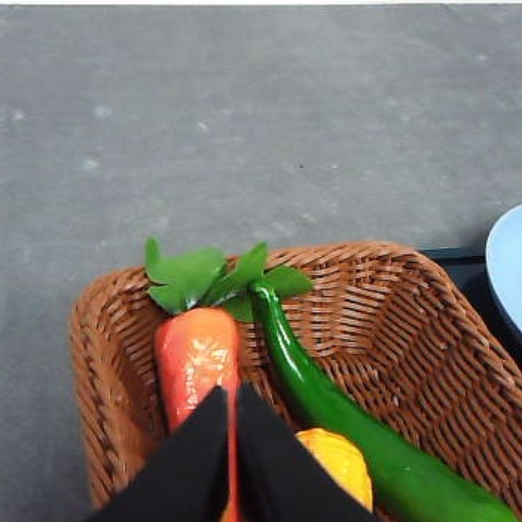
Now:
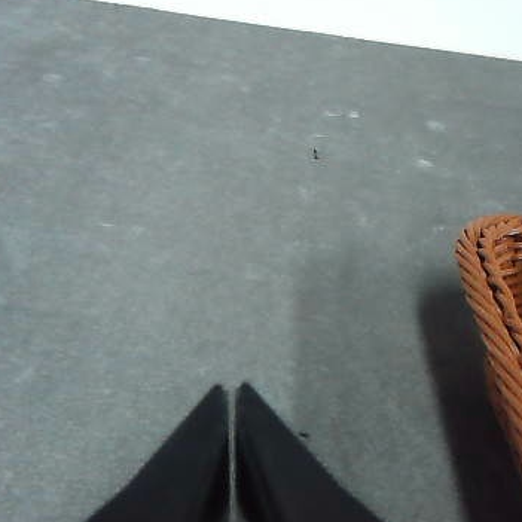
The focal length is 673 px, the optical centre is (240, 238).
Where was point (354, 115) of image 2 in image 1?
[20, 115]
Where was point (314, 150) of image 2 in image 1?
out of view
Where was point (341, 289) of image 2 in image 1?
[3, 348]
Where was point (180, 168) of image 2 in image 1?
out of view
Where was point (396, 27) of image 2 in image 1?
out of view
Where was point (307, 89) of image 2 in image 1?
out of view
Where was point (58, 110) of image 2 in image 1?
out of view
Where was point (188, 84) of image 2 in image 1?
out of view
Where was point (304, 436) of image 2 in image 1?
out of view
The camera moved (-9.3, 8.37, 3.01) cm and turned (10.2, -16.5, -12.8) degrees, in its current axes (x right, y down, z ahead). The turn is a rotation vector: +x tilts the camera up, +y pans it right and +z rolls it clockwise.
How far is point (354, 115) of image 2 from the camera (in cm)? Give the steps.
Same point in image 1: (20, 115)
Lens distortion: small
With the camera's turn undone = (20, 115) rotated by (-10.2, 16.5, 12.8) degrees = (240, 217)
Parallax in x = 240 − 354 = -114 px
Pixels from centre = 240 − 240 = 0 px
Depth = (focal length × move right − pixels from centre × move ahead) ÷ parallax = (673 × (-9.3) − 0 × 3.01) ÷ (-114) = (-6258.9 − 0) ÷ (-114) = -6258.9 ÷ (-114) = 54.9 cm
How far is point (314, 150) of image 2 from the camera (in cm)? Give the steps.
Same point in image 1: out of view, so can't triangulate
Estimated depth ≈ 48.7 cm
